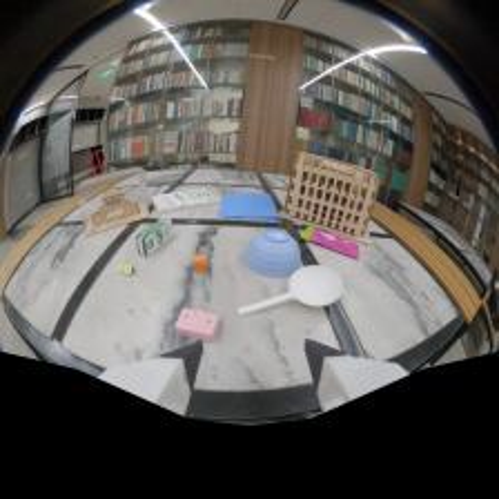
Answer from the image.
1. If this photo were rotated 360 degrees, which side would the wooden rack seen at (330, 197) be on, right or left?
Right.
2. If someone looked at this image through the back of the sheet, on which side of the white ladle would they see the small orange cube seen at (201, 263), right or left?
Right.
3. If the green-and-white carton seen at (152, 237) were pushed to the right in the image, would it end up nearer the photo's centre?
Yes.
